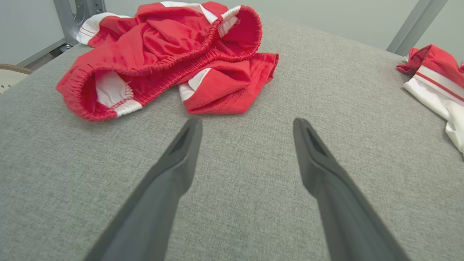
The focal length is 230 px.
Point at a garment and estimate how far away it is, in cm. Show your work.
Pixel: (184, 44)
Edge pixels: (73, 64), (268, 53)
Size in the image = √((268 − 73)² + (64 − 53)²) = 195 px
Actual size ≈ 17.7 cm
Distance = focal length × actual size / size in the image = 230 × 17.7 / 195 = 20.9 cm
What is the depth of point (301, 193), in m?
0.170
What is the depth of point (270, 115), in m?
0.216
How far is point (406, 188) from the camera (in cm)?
18.8
